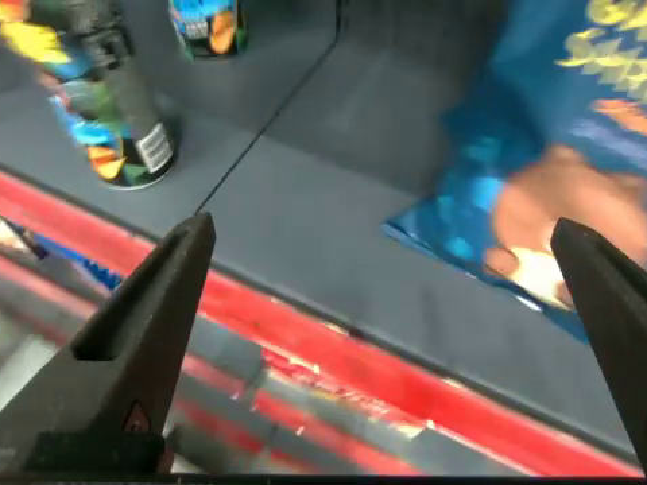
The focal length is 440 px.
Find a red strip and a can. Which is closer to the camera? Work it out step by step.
Red strip: pixel (516, 439), depth: about 27.1 cm
Can: pixel (209, 22), depth: about 35.7 cm
Compare the depths: 27.1 < 35.7
Closer to the camera: red strip
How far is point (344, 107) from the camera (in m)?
0.374
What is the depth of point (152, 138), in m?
0.298
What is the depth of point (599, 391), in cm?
26.9
